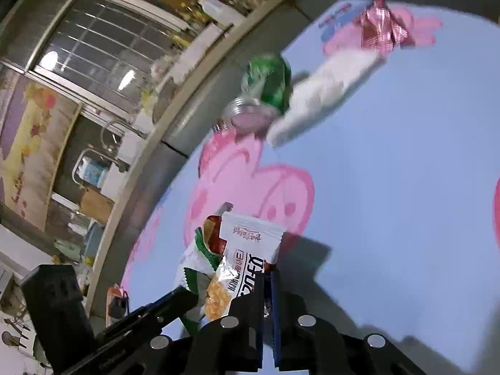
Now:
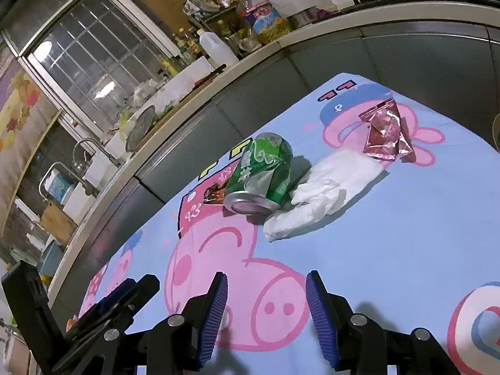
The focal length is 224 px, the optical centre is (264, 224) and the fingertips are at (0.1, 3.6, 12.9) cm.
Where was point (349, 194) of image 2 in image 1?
[346, 83]
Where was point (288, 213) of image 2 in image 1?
[286, 113]
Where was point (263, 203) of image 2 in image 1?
[262, 111]
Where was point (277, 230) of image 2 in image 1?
[277, 132]
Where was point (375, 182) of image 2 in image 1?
[374, 70]
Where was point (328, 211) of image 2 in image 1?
[324, 101]
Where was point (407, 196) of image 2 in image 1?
[410, 74]
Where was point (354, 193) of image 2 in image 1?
[351, 81]
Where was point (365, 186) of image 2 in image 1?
[361, 74]
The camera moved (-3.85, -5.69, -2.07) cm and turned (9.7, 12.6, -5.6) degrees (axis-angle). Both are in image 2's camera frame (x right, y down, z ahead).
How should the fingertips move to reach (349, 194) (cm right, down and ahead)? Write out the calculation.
Match in image 1: (346, 83)
Lens distortion: too large to triangulate
Depth by eye ≈ 19.9 cm
Right of the camera ≈ 8.0 cm
Down from the camera ≈ -2.9 cm
From the fingertips = (right, down, depth) − fingertips = (8.0, -2.9, 19.9) − (0.1, 3.6, 12.9) = (7.9, -6.5, 7.0) cm
Is that point where the fingertips would close? no
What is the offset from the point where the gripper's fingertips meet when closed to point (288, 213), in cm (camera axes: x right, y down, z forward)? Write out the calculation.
Match in image 1: (286, 113)
Lens distortion: too large to triangulate
Depth by eye ≈ 22.7 cm
Right of the camera = (x − centre x) × depth ÷ focal length = (288 − 264) × 22.7 ÷ 224 = 2.4 cm
Down from the camera = (y − centre y) × depth ÷ focal length = (213 − 224) × 22.7 ÷ 224 = -1.1 cm
From the fingertips = (right, down, depth) − fingertips = (2.4, -1.1, 22.7) − (0.1, 3.6, 12.9) = (2.3, -4.7, 9.8) cm
Is that point where the fingertips would close? no
